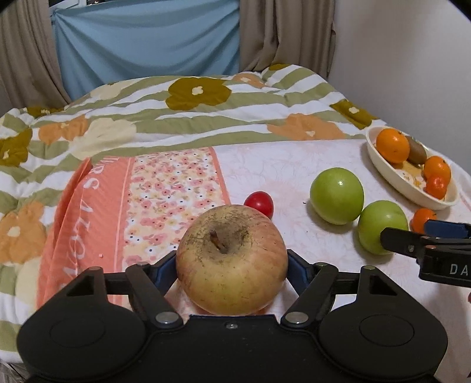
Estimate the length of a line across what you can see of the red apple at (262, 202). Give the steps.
True span ≈ 2.5 cm
Opposite edges: (249, 195), (273, 208)
Span in the image = √((273 - 249)² + (208 - 195)²) = 27 px
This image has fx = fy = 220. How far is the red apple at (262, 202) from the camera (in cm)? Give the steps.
Depth = focal length × true span / span in the image = 220 × 2.5 / 27 = 20.4 cm
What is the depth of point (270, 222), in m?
0.130
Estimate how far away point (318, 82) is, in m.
0.945
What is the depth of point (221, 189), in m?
0.236
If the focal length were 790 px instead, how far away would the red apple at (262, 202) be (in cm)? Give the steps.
Depth = focal length × true span / span in the image = 790 × 2.5 / 27 = 73.1 cm
